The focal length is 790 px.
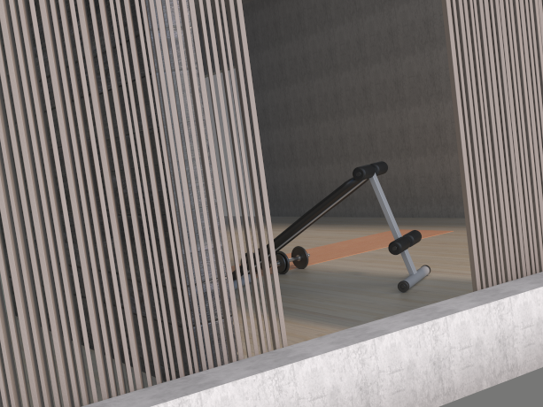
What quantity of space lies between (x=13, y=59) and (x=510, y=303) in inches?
77.8

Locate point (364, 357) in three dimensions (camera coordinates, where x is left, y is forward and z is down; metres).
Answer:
(-0.31, 2.62, 0.51)

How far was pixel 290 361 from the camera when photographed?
2486 millimetres

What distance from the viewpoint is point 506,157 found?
330 centimetres

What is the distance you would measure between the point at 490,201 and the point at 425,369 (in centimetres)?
84

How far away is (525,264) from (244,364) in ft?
4.79

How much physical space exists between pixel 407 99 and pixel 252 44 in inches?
114

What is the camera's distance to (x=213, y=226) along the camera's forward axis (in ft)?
8.40

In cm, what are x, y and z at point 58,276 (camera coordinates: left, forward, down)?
(62, 226, 21)

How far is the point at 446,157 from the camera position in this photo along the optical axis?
25.2 feet

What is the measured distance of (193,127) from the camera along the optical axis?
2513 mm

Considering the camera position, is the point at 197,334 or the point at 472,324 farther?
the point at 472,324

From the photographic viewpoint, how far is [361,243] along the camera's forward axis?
676cm

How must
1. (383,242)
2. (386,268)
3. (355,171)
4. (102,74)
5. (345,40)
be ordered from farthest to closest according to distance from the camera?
1. (345,40)
2. (383,242)
3. (386,268)
4. (355,171)
5. (102,74)

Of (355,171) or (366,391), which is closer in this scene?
(366,391)

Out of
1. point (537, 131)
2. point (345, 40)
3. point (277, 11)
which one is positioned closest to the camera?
point (537, 131)

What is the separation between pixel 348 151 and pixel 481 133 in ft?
18.6

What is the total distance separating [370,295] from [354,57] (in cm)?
452

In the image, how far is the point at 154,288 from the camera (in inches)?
95.6

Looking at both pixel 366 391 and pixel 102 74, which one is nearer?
pixel 102 74

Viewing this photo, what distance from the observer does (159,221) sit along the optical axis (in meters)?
2.45

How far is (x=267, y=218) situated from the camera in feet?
8.74

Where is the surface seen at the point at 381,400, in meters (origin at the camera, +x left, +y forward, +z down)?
(-0.37, 2.66, 0.67)
